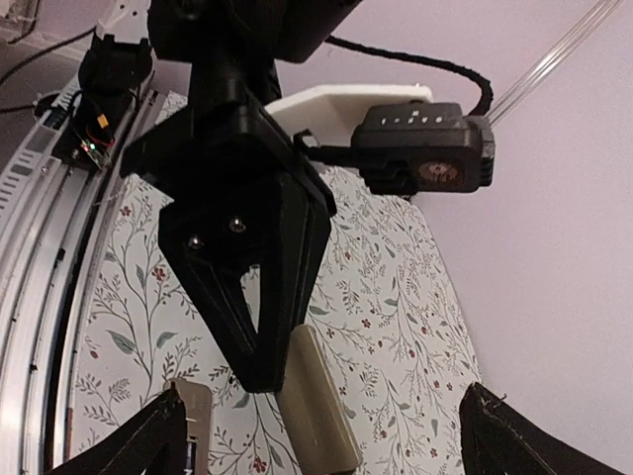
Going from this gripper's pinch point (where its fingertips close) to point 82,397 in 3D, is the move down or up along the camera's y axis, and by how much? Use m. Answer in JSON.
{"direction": "down", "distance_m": 0.091}

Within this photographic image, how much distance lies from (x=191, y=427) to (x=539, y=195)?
0.770m

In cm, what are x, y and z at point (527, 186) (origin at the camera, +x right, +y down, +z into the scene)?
(47.3, -11.0, 65.7)

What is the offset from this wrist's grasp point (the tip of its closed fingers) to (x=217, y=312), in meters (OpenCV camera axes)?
(-0.041, -0.023, 0.031)

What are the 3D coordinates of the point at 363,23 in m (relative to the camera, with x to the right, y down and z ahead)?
(0.088, -0.409, 0.561)

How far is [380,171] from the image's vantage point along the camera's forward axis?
0.423ft

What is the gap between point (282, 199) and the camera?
0.118 metres

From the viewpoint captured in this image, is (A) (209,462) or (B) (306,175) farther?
(A) (209,462)

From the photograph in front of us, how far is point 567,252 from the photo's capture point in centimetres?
54.9

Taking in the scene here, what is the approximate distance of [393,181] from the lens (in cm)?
13.3

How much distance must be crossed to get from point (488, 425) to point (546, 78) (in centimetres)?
89.9

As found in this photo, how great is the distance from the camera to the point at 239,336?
0.123m

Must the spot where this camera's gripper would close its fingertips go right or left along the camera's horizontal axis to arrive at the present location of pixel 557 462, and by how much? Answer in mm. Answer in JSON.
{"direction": "right", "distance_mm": 48}

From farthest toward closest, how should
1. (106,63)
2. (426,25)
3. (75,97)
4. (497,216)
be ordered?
(497,216) → (426,25) → (75,97) → (106,63)

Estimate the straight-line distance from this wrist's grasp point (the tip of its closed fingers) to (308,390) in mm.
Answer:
18

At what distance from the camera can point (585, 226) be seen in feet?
1.732

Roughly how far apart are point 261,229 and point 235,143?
1.25 inches

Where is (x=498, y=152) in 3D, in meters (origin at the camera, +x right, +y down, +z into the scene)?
(0.448, -0.204, 0.739)

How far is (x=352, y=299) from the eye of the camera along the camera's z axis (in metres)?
0.522

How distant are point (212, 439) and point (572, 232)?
70.4 centimetres

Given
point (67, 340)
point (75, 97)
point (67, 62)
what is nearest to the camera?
point (67, 340)

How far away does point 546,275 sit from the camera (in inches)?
22.69

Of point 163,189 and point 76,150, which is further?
point 76,150

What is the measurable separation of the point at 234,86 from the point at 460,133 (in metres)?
0.081

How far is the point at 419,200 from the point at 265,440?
77.3 cm

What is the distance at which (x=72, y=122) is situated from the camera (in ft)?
1.191

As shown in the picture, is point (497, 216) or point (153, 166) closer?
point (153, 166)
